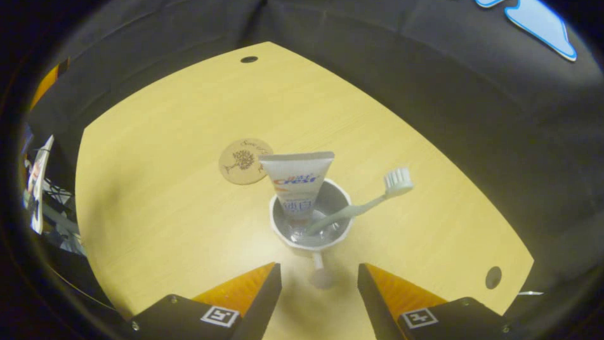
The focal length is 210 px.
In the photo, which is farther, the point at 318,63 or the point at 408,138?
the point at 318,63

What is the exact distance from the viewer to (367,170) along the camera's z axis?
0.342 meters

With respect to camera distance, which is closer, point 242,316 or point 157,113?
point 242,316

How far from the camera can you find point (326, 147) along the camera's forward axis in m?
0.363

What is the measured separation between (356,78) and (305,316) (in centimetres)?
64.4

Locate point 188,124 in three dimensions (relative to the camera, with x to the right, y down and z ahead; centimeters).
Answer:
(-24.6, -11.1, 37.9)

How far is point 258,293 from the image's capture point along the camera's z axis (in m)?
0.094

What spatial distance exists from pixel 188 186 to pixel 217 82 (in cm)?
35.3

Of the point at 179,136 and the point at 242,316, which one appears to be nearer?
the point at 242,316

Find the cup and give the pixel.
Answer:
[311, 223]

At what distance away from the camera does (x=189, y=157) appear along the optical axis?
1.086ft

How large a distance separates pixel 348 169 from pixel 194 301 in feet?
1.022

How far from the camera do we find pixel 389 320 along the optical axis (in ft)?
0.203

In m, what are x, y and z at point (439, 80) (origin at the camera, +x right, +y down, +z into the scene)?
(0.291, -0.226, 0.328)

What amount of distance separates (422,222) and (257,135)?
1.117ft

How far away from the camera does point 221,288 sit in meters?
0.094

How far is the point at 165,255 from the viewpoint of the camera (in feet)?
0.753

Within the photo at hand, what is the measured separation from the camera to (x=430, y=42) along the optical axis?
0.952ft
